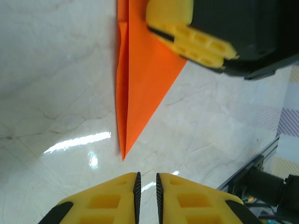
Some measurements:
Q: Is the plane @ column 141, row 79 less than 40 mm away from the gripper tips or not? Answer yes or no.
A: No
